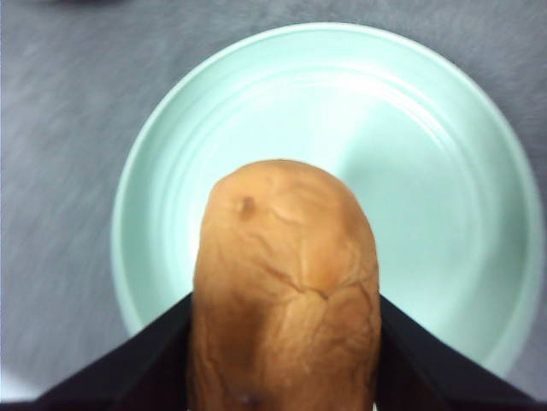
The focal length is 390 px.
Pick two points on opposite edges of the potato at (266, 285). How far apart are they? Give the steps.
Real size ~ 4.3 cm
Endpoints: (194, 285), (378, 285)
Size in the image = 378 - 194 = 184 px
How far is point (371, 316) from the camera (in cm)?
8.7
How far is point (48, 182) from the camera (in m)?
0.237
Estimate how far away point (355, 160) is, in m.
0.201
